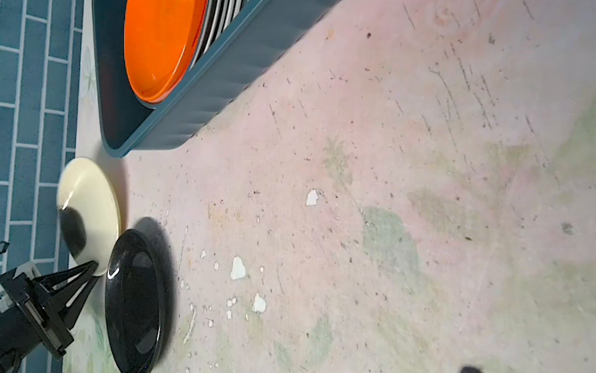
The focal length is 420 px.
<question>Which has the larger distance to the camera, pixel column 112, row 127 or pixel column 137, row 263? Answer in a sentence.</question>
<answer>Pixel column 137, row 263 is the more distant one.</answer>
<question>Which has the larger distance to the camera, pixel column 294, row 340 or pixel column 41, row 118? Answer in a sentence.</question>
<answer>Pixel column 41, row 118 is the more distant one.</answer>
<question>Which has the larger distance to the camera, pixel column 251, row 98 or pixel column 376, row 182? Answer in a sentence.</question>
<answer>Pixel column 251, row 98 is the more distant one.</answer>
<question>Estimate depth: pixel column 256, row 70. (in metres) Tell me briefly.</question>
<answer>0.313 m.</answer>
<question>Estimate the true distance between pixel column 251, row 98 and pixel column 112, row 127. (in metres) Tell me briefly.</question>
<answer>approx 0.149 m</answer>
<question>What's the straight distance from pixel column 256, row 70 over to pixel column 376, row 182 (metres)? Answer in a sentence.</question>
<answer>It comes to 0.123 m.</answer>
